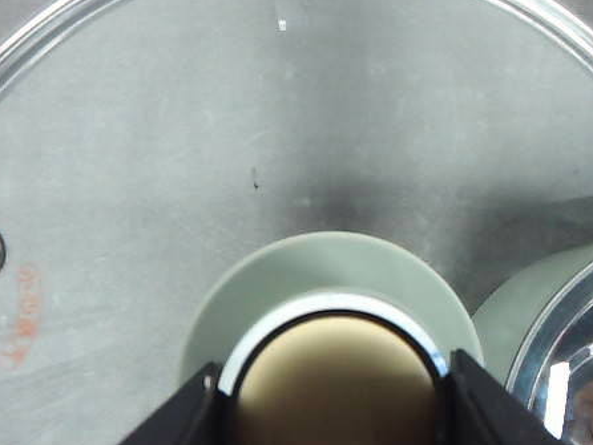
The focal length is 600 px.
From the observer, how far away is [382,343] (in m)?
0.106

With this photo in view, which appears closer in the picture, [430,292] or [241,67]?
[430,292]

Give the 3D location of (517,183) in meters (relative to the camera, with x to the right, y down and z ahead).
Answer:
(0.160, -0.028, 0.427)

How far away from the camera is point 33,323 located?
42.3 centimetres

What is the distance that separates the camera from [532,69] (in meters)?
0.442

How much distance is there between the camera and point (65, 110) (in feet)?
1.491

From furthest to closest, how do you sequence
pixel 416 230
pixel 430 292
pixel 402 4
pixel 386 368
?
pixel 402 4
pixel 416 230
pixel 430 292
pixel 386 368

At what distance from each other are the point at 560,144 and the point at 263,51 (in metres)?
0.230

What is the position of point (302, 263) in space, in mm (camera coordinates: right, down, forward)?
(1, 9, 125)

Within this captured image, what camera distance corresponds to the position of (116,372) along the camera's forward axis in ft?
1.355

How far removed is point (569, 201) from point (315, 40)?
22.1cm

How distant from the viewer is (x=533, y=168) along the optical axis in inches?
16.88

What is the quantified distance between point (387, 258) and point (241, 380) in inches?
1.59

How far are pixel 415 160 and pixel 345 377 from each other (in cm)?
34.5

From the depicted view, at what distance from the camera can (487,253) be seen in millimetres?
419

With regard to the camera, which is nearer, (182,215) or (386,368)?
(386,368)

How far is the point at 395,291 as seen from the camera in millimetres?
125
